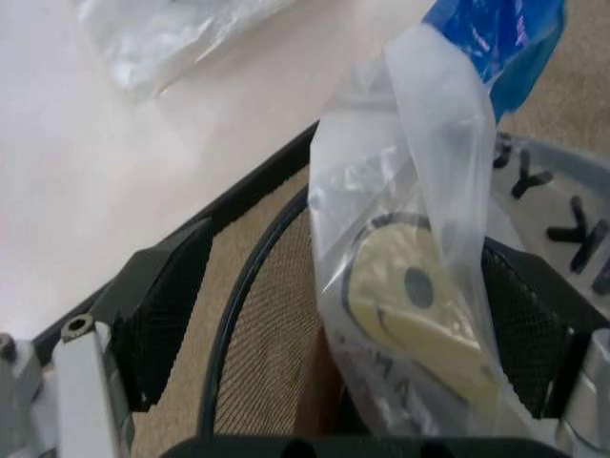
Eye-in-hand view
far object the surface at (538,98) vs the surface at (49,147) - The surface at (538,98)
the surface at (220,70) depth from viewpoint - 38 cm
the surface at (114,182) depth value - 40 cm
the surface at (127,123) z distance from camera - 37 cm
